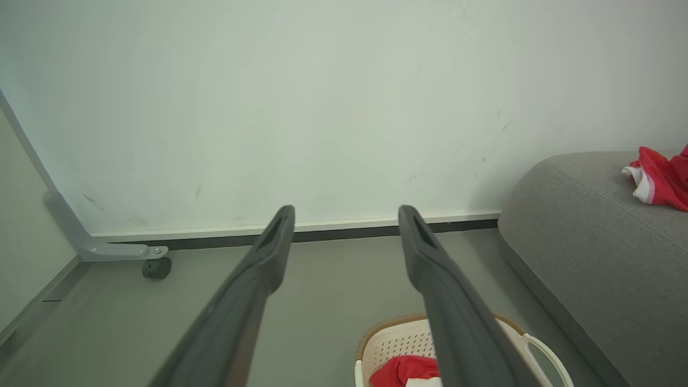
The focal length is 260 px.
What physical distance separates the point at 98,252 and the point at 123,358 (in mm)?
261

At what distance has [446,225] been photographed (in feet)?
2.70

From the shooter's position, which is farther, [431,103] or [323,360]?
[431,103]

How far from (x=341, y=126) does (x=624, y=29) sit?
2.344ft

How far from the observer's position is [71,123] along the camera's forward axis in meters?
0.52

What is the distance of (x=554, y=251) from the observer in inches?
20.81

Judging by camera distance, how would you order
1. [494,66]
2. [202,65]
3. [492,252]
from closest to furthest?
[202,65]
[494,66]
[492,252]

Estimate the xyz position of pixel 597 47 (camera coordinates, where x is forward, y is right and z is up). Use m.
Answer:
(0.584, 0.601, 0.381)

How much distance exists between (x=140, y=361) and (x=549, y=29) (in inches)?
43.65

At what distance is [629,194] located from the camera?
443 mm

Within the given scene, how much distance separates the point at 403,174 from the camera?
707mm

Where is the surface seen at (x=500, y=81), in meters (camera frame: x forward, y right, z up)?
(0.604, 0.366, 0.294)

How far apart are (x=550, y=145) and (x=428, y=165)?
36.4 cm

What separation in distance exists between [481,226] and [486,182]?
0.16m

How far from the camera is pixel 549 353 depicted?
38.6cm

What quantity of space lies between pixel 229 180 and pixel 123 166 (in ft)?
0.78

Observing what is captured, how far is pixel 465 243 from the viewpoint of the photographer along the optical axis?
0.81 meters

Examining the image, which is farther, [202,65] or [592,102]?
[592,102]

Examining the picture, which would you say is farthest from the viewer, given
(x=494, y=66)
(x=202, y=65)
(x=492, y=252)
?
(x=492, y=252)

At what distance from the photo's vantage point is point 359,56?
537 millimetres

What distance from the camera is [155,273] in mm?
616

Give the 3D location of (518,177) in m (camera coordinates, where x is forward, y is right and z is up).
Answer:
(0.766, 0.513, 0.086)
